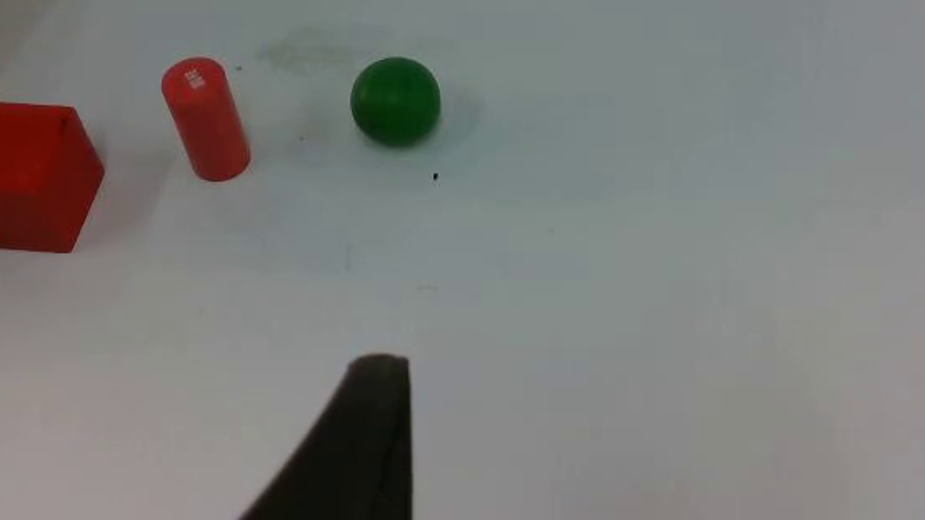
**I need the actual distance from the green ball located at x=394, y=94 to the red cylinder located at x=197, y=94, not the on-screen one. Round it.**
It's about 9 centimetres.

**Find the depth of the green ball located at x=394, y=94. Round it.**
Depth: 49 centimetres.

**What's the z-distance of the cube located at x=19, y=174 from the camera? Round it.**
Somewhere near 45 centimetres.

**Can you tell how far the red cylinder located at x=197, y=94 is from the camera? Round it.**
I'd say 46 centimetres.

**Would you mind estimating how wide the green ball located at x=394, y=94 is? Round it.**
I'd put it at 4 centimetres.

